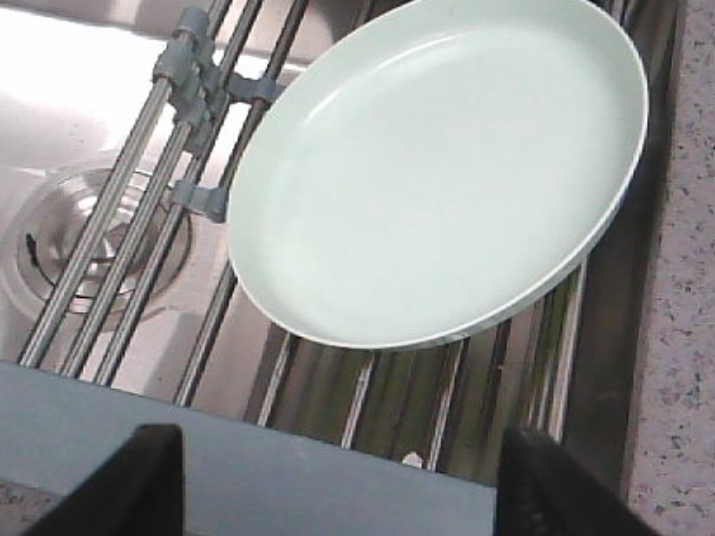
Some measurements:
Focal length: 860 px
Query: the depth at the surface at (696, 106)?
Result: approx. 325 millimetres
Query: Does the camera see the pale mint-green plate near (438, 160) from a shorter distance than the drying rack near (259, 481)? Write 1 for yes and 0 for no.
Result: 0
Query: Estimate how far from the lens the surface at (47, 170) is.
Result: approx. 584 millimetres
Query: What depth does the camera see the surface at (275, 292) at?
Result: approx. 341 millimetres
